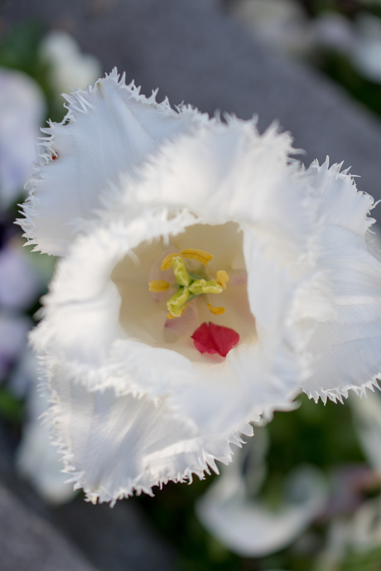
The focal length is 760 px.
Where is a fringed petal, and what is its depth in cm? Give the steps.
Location: (126, 441)
Edges: (49, 419), (229, 461)
Size in pixels = √((229 - 49)² + (461 - 419)²) = 185 px
Real size ≈ 4.6 cm
Depth = focal length × real size / size in pixels = 760 × 4.6 / 185 = 18.9 cm
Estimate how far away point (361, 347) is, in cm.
19.7
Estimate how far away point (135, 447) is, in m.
0.191
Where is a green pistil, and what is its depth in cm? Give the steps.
Location: (188, 287)
Edges: (169, 311), (198, 274)
Size in pixels = √((198 - 169)² + (311 - 274)²) = 47 px
Real size ≈ 1.3 cm
Depth = focal length × real size / size in pixels = 760 × 1.3 / 47 = 21.0 cm
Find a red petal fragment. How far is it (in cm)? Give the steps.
Location: (215, 338)
Edges: (191, 336), (238, 340)
Size in pixels = √((238 - 191)² + (340 - 336)²) = 47 px
Real size ≈ 1.3 cm
Depth = focal length × real size / size in pixels = 760 × 1.3 / 47 = 21.0 cm
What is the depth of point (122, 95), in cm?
18.7
